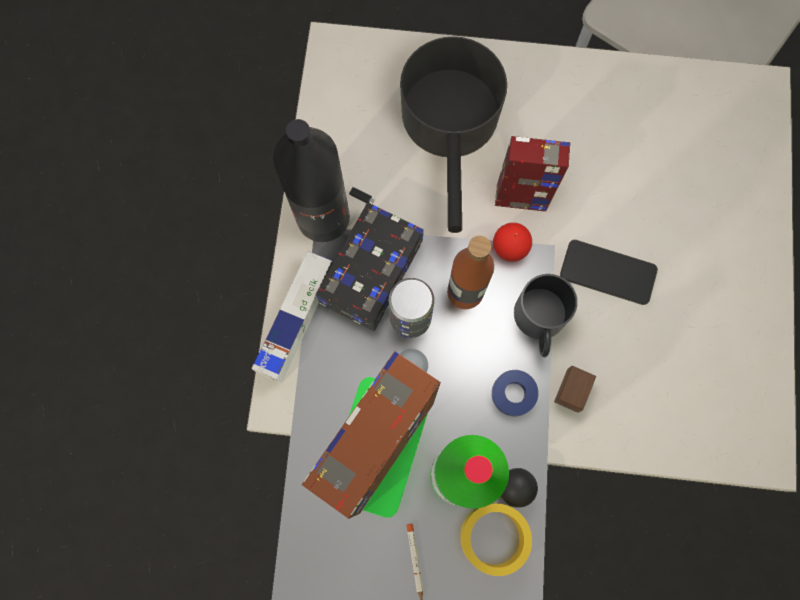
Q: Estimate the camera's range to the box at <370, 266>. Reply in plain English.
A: Around 1.18 m.
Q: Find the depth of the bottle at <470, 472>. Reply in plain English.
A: Looks like 0.86 m.
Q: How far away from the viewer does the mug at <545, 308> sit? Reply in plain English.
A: 1.22 m, roughly.
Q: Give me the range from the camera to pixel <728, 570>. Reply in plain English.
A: Depth: 2.01 m.
